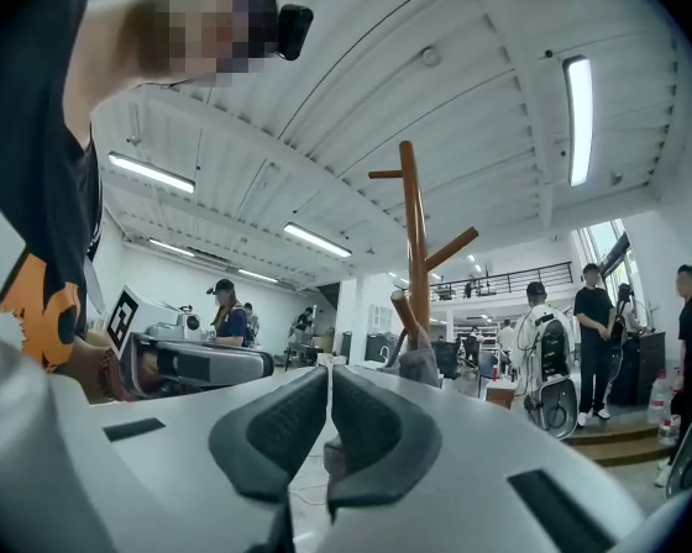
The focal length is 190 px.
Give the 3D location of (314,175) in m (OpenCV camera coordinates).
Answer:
(-0.395, -1.293, 2.173)

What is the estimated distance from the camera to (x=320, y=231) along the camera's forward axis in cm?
350.0

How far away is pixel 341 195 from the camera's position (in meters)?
2.485

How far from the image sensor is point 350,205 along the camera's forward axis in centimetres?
270.1

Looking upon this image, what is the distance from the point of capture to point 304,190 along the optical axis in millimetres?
2510

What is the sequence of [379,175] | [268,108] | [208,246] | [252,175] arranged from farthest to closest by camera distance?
1. [208,246]
2. [252,175]
3. [268,108]
4. [379,175]

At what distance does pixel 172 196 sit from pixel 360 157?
3343 mm

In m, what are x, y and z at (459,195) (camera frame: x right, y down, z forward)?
(1.671, -1.174, 2.374)

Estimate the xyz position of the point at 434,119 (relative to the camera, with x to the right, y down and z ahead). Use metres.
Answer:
(0.903, -1.557, 1.416)

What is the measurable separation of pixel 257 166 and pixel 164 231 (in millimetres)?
3395

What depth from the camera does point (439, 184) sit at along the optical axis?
226.9 cm

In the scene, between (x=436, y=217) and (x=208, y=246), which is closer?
(x=436, y=217)

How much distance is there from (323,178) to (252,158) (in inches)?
37.25

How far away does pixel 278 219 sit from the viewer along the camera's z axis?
125.29 inches

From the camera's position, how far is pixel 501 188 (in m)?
2.044

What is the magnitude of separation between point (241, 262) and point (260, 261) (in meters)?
0.494

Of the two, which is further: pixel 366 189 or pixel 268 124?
pixel 366 189

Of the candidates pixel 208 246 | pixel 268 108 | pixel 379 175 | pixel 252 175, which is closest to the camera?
pixel 379 175

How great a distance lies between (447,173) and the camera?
205.8cm

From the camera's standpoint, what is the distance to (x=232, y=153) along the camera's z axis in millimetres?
1798

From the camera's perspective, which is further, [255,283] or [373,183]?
[255,283]

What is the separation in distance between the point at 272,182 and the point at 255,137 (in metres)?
0.768

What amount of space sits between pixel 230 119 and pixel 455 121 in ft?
7.611
